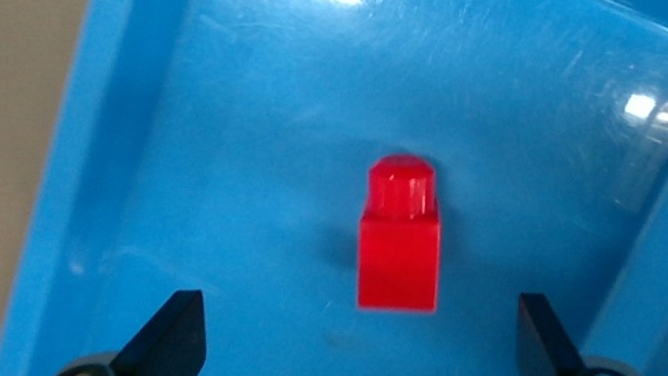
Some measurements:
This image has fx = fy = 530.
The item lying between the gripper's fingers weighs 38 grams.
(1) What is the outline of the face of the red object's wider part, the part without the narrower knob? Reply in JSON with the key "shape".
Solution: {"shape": "square"}
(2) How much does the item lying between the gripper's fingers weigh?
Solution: 38 grams
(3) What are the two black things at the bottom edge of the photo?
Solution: gripper fingers
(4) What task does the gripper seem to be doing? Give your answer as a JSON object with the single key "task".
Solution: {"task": "picking up the small item between its fingers"}
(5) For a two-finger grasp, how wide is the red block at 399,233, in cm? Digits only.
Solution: 3.1
